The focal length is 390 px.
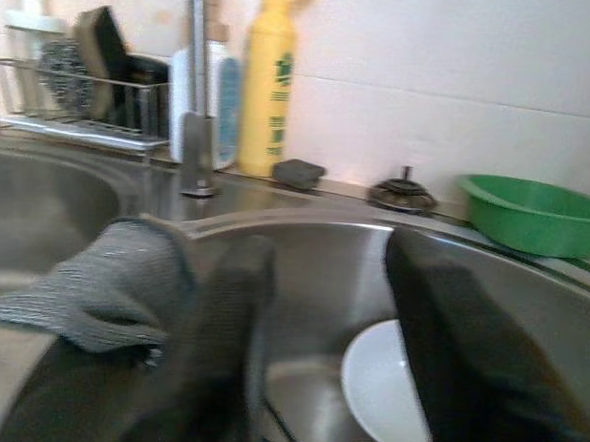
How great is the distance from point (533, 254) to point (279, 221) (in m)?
0.229

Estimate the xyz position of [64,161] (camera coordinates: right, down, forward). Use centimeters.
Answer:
(-25.1, -6.4, 41.9)

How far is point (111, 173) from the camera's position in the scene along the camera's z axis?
407 millimetres

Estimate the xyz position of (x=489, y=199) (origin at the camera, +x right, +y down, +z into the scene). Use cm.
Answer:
(17.0, -1.8, 33.8)

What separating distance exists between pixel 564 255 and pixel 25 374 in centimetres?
39.2

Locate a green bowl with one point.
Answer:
(533, 214)

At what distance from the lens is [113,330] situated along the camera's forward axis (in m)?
0.210

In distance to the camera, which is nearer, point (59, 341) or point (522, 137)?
point (59, 341)

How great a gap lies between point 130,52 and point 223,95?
154mm

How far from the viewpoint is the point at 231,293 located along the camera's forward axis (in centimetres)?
7.0

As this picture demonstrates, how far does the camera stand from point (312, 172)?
0.438m

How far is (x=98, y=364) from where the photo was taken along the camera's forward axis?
0.662 feet

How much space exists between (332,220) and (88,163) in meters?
0.272

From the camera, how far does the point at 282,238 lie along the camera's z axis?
1.182 ft

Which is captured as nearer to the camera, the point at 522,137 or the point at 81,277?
the point at 81,277

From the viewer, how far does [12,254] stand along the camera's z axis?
1.449ft

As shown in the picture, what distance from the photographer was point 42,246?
43.7 centimetres

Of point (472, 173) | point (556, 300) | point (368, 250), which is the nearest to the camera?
point (556, 300)

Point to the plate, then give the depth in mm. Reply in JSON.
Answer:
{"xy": [380, 381], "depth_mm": 360}
